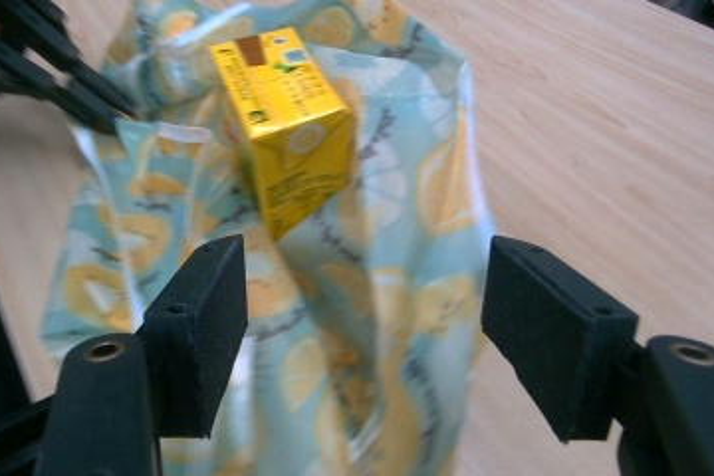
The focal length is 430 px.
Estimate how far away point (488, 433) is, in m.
0.20
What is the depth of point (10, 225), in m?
0.26
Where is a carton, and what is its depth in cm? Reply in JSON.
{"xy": [292, 119], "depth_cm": 16.1}
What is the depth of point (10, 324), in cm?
22.5
